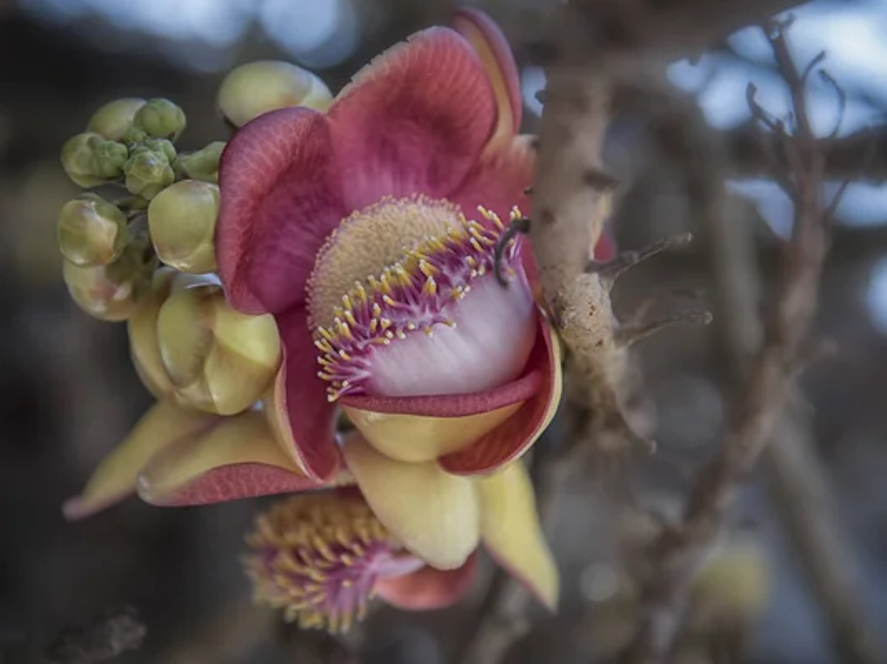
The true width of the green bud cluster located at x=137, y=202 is 27 mm.
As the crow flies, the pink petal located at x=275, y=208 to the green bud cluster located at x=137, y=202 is 25 mm.
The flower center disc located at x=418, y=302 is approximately 38 mm in width.
